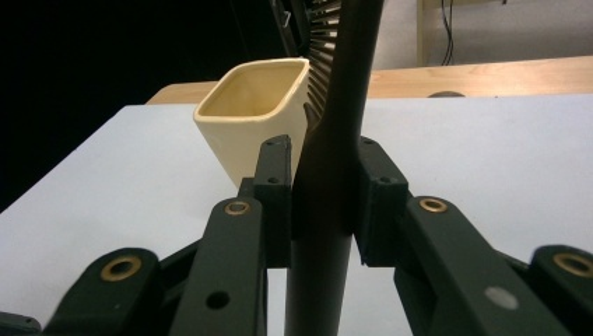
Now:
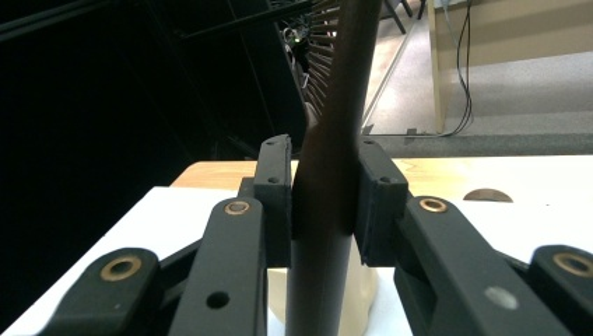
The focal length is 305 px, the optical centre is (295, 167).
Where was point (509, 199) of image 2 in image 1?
[465, 99]
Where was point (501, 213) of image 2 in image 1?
[455, 106]
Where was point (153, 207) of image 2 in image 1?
[125, 123]
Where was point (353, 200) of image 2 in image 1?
on the gripper
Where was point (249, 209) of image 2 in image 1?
on the gripper
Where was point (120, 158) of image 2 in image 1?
[93, 93]
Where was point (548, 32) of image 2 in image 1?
out of view
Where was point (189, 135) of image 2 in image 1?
[165, 73]
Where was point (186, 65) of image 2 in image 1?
out of view
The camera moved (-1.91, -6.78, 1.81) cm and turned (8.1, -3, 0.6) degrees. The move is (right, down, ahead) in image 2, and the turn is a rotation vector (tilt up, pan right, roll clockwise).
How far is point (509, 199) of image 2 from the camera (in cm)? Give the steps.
In image 1: (465, 99)
Lens distortion: small
With the camera's turn undone = (465, 99) rotated by (-8.1, 3, -0.6) degrees = (482, 140)
Parallax in y = 140 - 199 = -59 px
Pixels from centre = 140 - 167 = -27 px
Depth = (focal length * move down - pixels from centre * move ahead) / parallax = (305 * (-6.78) - (-27) * 1.81) / (-59) = (-2067.9 - (-48.87)) / (-59) = -2019.03 / (-59) = 34.2 cm
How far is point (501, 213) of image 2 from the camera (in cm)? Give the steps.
In image 1: (455, 106)
Lens distortion: small
With the camera's turn undone = (455, 106) rotated by (-8.1, 3, -0.6) degrees = (472, 147)
Parallax in y = 147 - 213 = -66 px
Pixels from centre = 147 - 167 = -20 px
Depth = (focal length * move down - pixels from centre * move ahead) / parallax = (305 * (-6.78) - (-20) * 1.81) / (-66) = (-2067.9 - (-36.2)) / (-66) = -2031.7 / (-66) = 30.8 cm
